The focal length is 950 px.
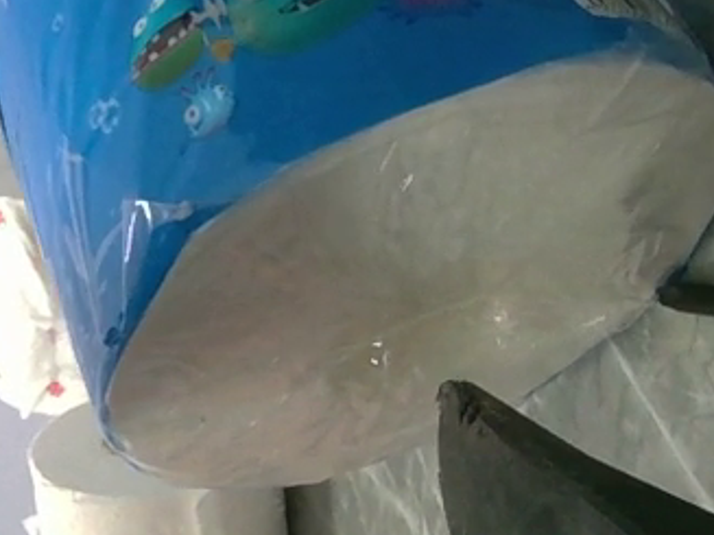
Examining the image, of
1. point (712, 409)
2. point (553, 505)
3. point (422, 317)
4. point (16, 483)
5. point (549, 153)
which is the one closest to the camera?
point (553, 505)

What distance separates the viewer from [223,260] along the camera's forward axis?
11.6 centimetres

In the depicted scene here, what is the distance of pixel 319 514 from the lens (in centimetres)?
37.0

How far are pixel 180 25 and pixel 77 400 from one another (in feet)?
1.170

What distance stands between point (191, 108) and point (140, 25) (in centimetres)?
1.9

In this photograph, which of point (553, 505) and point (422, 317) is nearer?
point (553, 505)

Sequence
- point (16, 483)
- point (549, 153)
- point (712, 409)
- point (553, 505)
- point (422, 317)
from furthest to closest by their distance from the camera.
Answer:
point (16, 483) > point (712, 409) > point (422, 317) > point (549, 153) > point (553, 505)

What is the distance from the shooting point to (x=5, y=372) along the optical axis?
44.5cm

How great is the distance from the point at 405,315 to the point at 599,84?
4.5 cm

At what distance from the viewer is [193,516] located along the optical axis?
0.337 meters

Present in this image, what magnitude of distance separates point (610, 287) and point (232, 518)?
218mm

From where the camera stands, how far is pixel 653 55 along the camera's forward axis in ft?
0.408

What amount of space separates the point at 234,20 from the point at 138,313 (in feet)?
0.128

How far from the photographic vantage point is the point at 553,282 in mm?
159

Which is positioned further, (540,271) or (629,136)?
(540,271)

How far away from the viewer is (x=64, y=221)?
0.137 meters

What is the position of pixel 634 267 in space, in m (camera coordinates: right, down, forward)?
(0.045, 0.000, 0.167)

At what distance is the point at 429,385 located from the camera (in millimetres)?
170

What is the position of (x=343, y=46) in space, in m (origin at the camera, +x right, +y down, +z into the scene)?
(-0.002, -0.026, 0.114)

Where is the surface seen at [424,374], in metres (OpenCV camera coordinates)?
(0.011, 0.018, 0.166)

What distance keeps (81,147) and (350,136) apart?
43 millimetres

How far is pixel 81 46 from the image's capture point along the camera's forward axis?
0.436 feet
